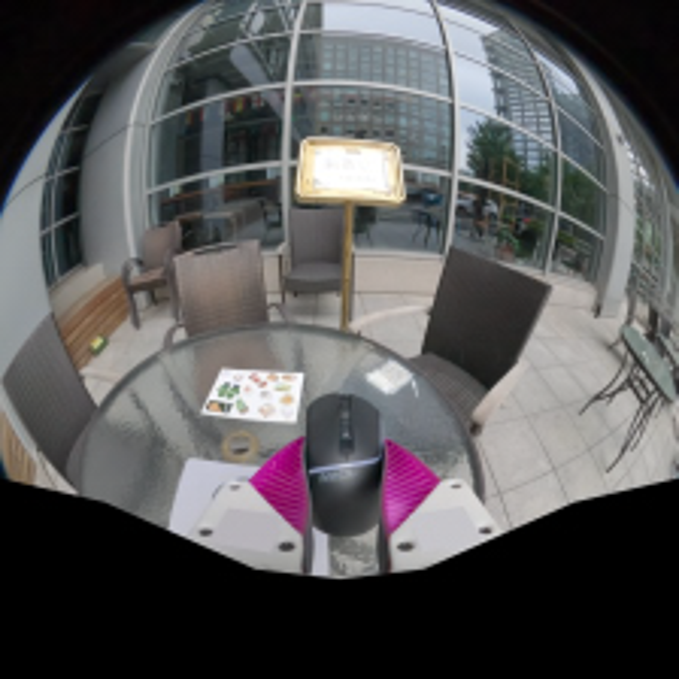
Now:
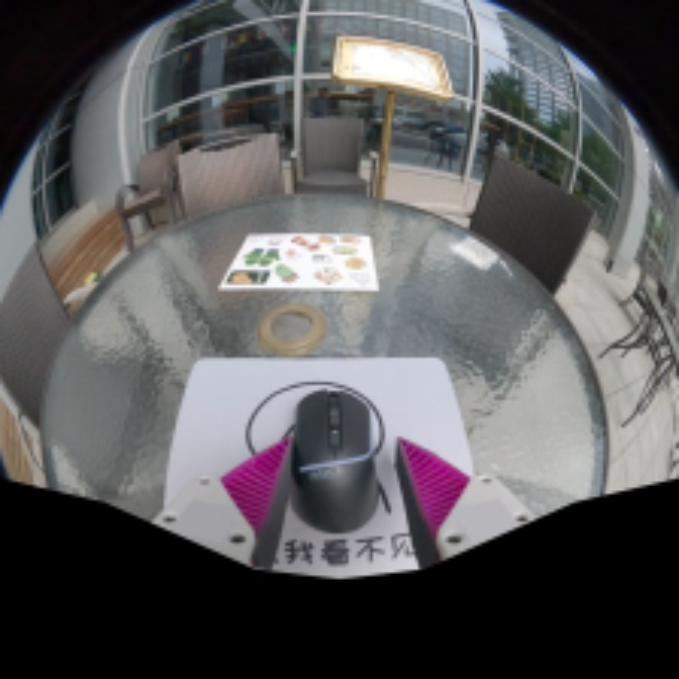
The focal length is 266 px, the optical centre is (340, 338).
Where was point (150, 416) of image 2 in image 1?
[161, 486]
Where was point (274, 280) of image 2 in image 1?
[234, 411]
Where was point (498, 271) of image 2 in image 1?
[406, 393]
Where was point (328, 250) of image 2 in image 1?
[272, 387]
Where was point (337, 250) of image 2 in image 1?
[278, 387]
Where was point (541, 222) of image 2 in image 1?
[493, 310]
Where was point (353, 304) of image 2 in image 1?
[278, 432]
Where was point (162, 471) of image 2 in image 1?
[168, 513]
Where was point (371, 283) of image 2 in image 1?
[293, 416]
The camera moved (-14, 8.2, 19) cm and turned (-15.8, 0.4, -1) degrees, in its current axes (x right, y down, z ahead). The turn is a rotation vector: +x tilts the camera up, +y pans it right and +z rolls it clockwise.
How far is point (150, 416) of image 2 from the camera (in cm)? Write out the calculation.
In image 1: (161, 486)
Lens distortion: too large to triangulate
Depth: about 21.1 cm
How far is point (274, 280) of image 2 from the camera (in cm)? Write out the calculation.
In image 1: (234, 411)
Lens distortion: too large to triangulate
Depth: about 35.0 cm
